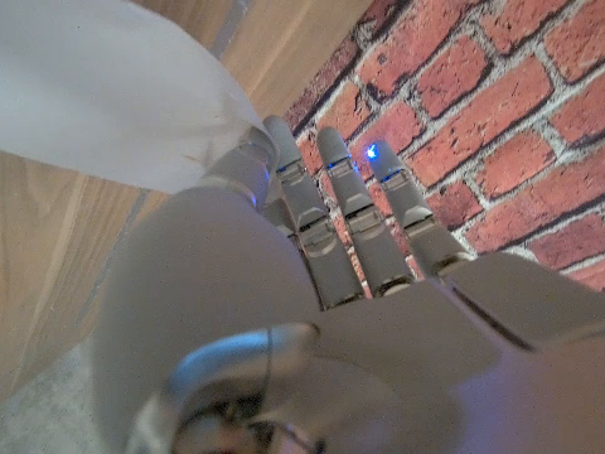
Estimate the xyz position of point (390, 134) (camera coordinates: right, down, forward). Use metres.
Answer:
(0.135, -0.131, 0.441)

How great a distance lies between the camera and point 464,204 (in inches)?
17.21

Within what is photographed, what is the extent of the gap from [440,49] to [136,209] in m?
0.426

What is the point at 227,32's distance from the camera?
0.667ft

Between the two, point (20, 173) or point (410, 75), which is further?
point (410, 75)

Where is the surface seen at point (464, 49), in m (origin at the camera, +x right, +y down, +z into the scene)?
(0.208, -0.209, 0.372)

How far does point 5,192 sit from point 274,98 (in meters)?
0.302

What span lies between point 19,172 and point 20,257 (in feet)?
0.340

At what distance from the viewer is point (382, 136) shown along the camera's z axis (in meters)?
0.446

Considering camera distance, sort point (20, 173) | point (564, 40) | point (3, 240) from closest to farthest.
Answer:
1. point (20, 173)
2. point (3, 240)
3. point (564, 40)

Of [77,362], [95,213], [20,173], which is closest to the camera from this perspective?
[20,173]

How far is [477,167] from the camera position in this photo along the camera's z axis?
413mm

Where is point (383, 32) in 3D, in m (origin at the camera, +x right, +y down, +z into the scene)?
(0.111, -0.246, 0.395)

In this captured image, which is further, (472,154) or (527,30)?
(472,154)

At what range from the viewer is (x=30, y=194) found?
17.4cm

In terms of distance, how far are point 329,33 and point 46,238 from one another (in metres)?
0.360

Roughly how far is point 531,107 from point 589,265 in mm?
225

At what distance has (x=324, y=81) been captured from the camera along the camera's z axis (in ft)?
1.474

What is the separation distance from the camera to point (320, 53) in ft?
1.281

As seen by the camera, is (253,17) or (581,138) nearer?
(253,17)

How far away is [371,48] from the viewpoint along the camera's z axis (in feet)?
1.341

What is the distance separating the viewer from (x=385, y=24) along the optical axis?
391 mm

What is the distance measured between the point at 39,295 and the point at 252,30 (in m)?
0.333
